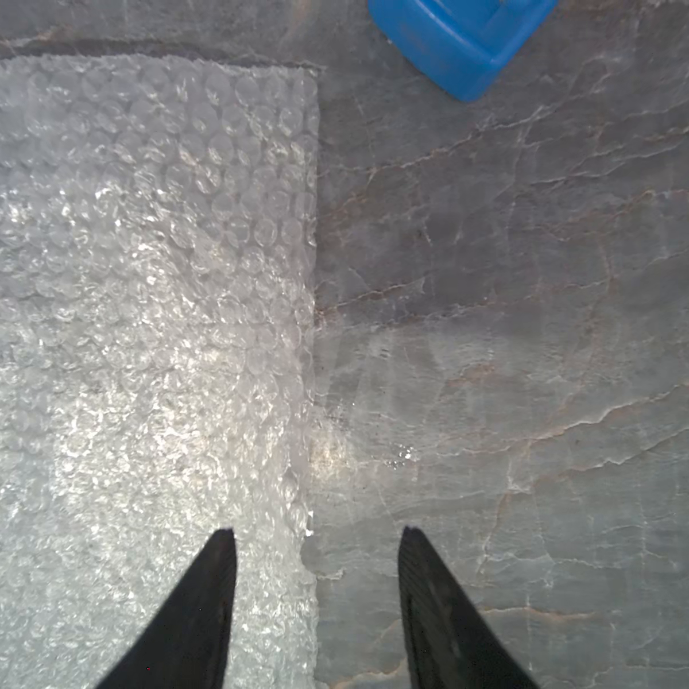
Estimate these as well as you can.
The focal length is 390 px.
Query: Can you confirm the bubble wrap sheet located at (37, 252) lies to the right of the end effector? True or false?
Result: false
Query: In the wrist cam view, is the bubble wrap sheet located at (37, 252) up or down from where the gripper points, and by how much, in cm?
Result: up by 4.5 centimetres
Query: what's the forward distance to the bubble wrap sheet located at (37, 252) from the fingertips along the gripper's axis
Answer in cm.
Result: approximately 9.5 centimetres
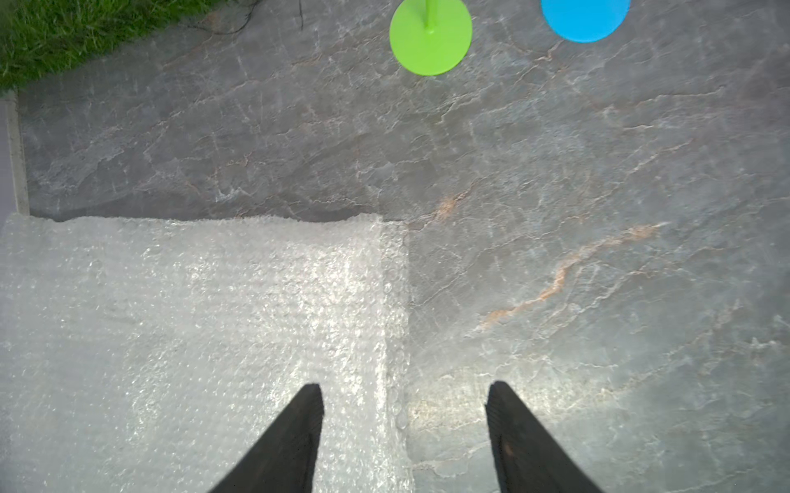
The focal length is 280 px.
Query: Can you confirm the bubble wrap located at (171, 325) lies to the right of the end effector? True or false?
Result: false
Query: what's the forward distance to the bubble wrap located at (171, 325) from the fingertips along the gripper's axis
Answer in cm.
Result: approximately 12.8 centimetres
